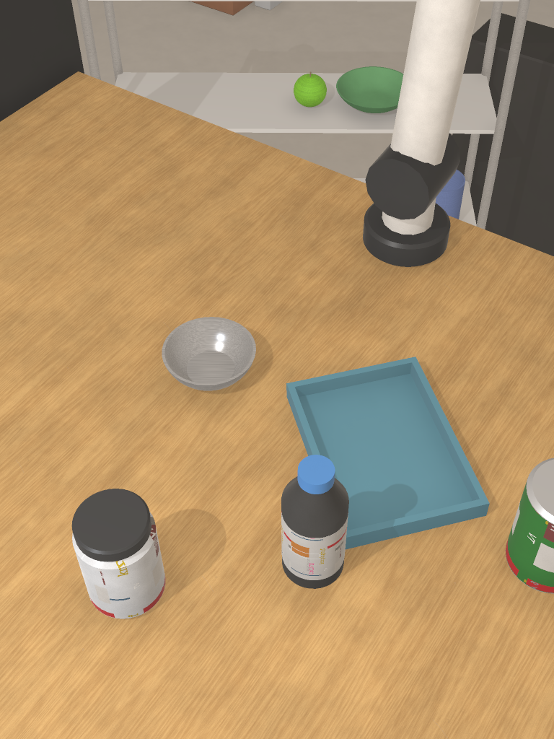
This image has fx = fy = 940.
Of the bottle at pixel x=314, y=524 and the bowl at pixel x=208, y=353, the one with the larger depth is the bowl.
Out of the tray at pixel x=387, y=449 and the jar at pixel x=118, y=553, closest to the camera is the jar.
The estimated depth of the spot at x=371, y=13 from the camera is 333.2 cm.
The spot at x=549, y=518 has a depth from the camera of 76.1 cm.
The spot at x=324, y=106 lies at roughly 192.5 cm from the camera.
